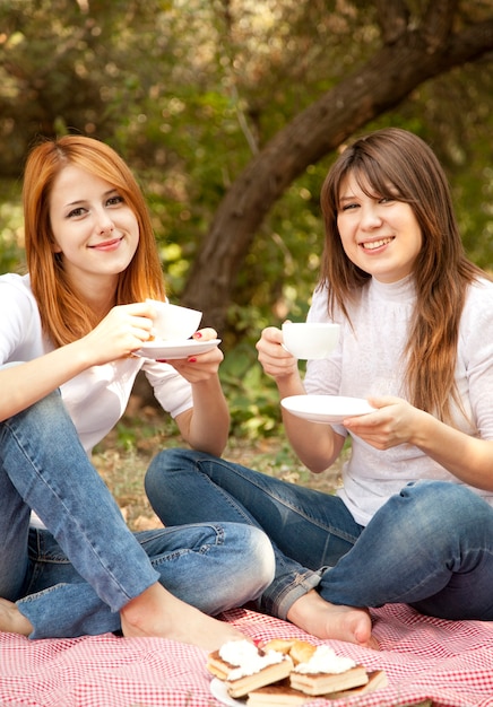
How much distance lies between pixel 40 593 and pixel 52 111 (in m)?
4.89

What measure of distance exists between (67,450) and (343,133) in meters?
4.04

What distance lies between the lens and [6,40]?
5.71m

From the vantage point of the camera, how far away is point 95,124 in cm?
671

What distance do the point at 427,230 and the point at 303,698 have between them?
1.29 metres

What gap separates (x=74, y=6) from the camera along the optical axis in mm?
5793

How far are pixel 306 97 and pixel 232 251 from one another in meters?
1.74

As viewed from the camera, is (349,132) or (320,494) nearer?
(320,494)

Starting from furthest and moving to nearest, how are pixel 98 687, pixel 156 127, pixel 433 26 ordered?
pixel 156 127 → pixel 433 26 → pixel 98 687

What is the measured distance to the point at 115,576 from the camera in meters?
2.22

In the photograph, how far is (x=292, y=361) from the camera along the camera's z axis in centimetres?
256

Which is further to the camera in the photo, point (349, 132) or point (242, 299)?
point (242, 299)

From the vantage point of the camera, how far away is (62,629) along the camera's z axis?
2402 mm

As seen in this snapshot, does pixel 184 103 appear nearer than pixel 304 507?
No

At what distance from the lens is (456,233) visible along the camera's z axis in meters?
2.60

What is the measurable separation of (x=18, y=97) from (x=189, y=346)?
4797 millimetres

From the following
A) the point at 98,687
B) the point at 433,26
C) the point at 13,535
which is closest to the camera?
the point at 98,687

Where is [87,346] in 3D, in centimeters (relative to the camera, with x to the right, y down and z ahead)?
(-39, -2, 229)

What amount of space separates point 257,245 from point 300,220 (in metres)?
0.41

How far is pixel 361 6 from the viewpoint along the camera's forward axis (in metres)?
6.21

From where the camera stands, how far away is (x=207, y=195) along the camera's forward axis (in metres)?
6.93

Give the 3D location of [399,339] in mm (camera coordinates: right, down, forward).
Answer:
(433, -40, 2627)

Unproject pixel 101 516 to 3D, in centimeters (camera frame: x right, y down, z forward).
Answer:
(-35, 39, 221)
